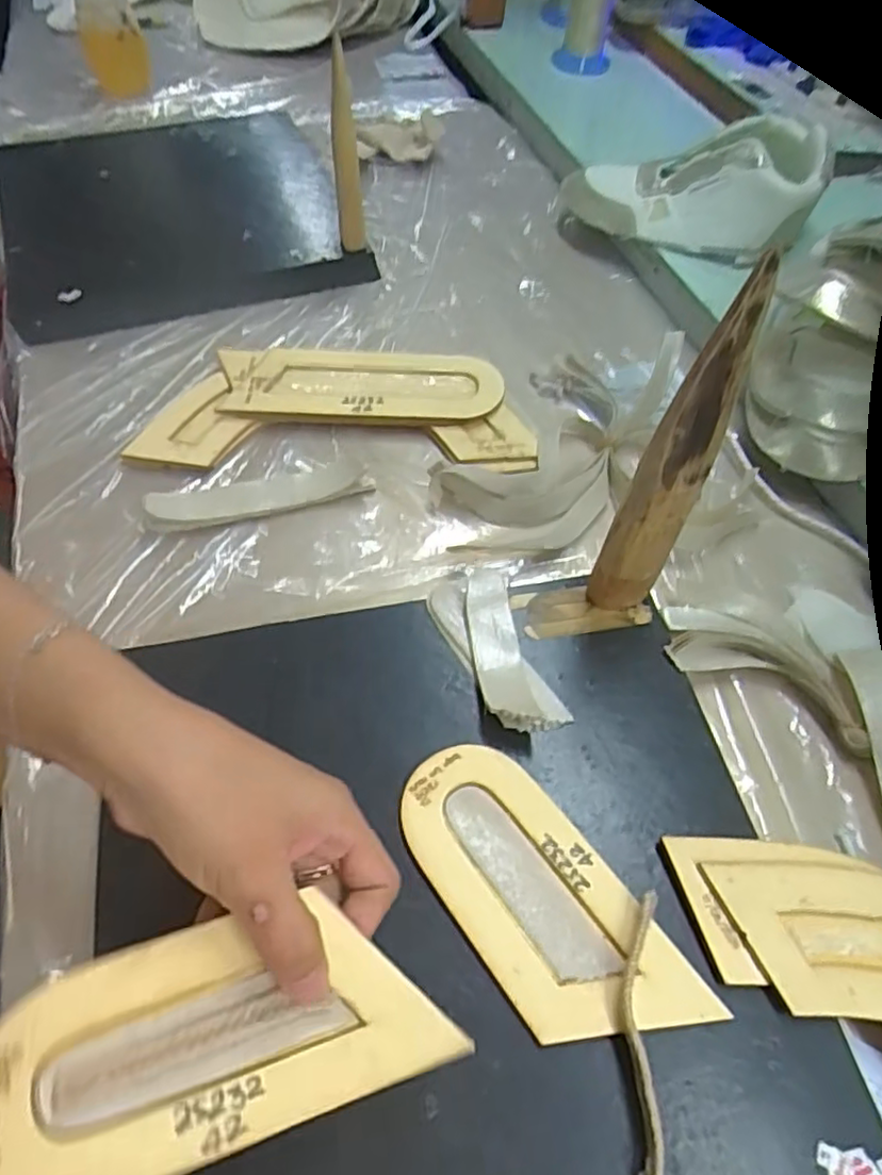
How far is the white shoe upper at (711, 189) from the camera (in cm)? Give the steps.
Edge pixels: (559, 211), (825, 130)
Actual span: about 24.9 cm
Span in the image = sqrt((825 - 559)^2 + (211 - 130)^2) = 278 px
Focal length: about 700 px
Depth = focal length * actual span / span in the image = 700 * 24.9 / 278 = 62.7 cm
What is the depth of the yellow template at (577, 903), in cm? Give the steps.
Edge pixels: (429, 757), (657, 1031)
Actual span: about 16.1 cm
Span in the image = sqrt((657 - 429)^2 + (1031 - 757)^2) = 356 px
Depth = focal length * actual span / span in the image = 700 * 16.1 / 356 = 31.7 cm
